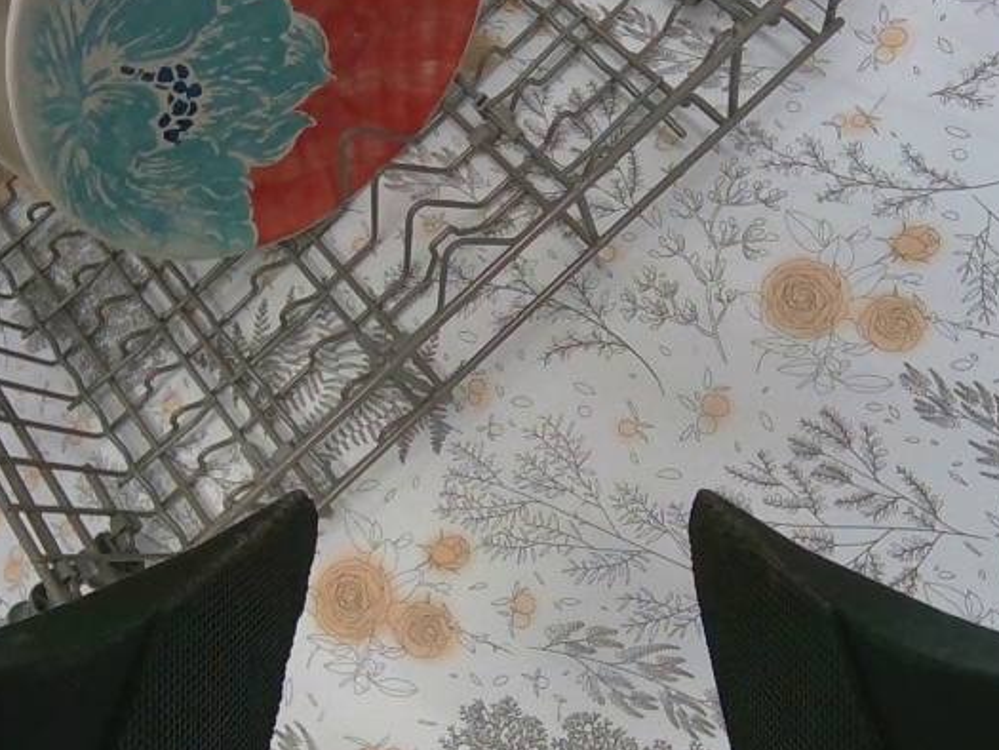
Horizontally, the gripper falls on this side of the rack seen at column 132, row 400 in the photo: right
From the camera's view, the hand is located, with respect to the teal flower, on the right.
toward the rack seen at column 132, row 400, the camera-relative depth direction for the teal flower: farther
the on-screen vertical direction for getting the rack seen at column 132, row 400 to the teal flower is up
